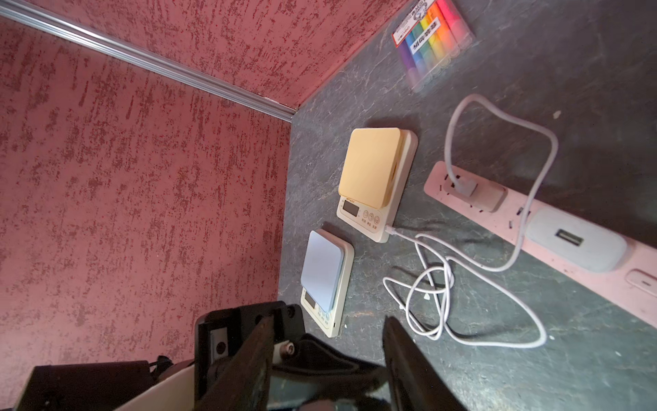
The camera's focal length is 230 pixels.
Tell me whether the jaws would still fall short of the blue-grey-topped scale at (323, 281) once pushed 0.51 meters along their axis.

No.

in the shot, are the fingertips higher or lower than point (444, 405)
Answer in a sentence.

The fingertips are higher in the shot.

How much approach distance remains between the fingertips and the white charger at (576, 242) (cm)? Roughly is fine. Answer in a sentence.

To be level with the white charger at (576, 242), the gripper must still advance 6 centimeters.

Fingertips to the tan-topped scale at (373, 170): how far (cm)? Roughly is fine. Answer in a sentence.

The tan-topped scale at (373, 170) lies roughly 32 centimeters from the fingertips.

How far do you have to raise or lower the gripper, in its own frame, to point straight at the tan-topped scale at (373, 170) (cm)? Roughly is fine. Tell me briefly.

It's 4 centimeters down.

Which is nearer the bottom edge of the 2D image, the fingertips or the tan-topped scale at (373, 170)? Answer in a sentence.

The fingertips are nearer the bottom of the 2D image than the tan-topped scale at (373, 170).

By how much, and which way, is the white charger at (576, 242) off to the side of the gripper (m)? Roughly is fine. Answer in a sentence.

Centering the tool tip on the white charger at (576, 242) calls for a sideways translation of 0.16 meters to the right.

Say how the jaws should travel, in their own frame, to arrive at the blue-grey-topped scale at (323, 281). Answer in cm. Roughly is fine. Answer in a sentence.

You'd move 1 centimeter to the left, 26 centimeters down and 29 centimeters forward.

